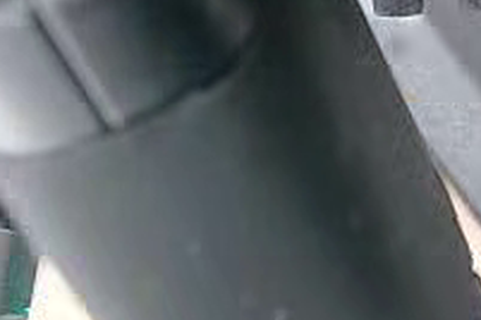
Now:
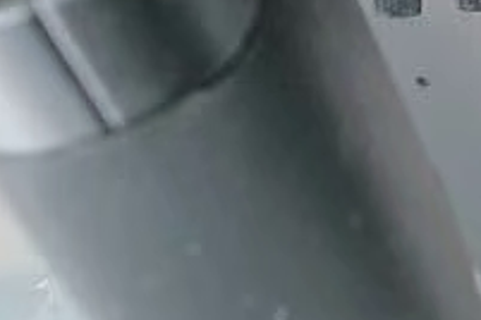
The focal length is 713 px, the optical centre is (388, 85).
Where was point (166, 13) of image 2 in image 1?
on the gripper
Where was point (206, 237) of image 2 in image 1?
on the gripper
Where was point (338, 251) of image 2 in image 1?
on the gripper
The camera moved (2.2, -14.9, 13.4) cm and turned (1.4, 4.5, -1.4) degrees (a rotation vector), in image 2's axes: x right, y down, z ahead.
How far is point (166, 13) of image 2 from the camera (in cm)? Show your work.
In image 1: it moves with the camera, so can't triangulate
Estimated depth ≈ 5.5 cm
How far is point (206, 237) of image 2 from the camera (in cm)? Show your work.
In image 1: it moves with the camera, so can't triangulate
Estimated depth ≈ 6.3 cm
